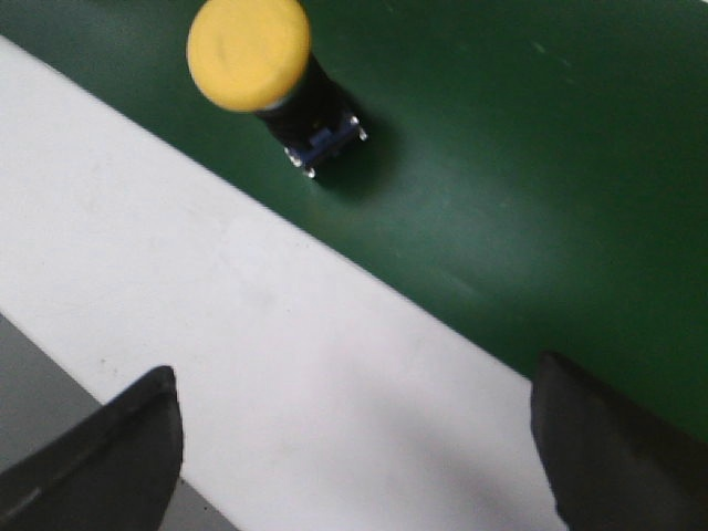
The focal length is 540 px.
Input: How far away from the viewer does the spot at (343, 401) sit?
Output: ~10.2 inches
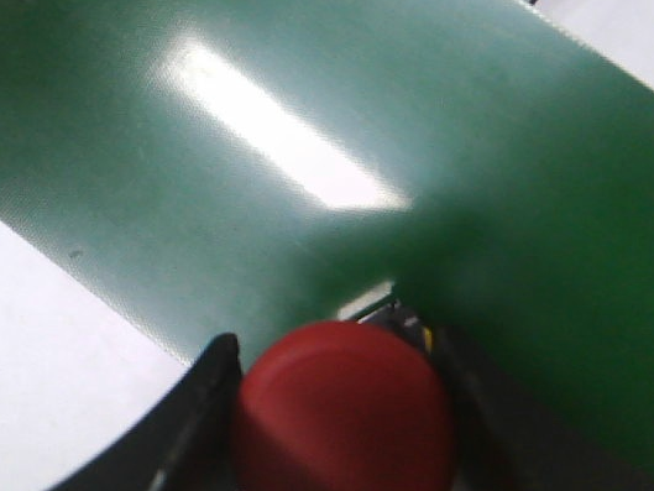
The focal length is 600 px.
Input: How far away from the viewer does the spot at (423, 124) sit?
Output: ~6.8 inches
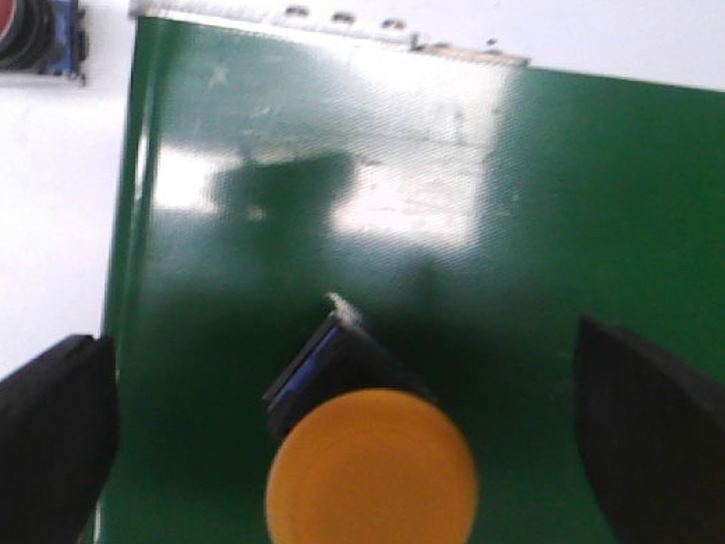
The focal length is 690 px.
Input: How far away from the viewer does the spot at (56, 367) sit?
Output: ~3.8 inches
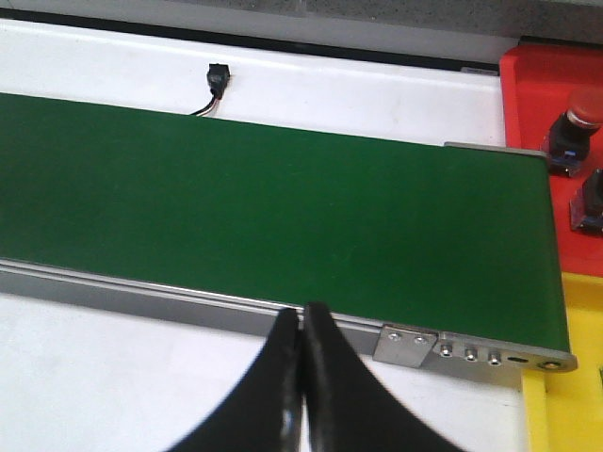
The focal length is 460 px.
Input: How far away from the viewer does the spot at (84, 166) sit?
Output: ~14.3 inches
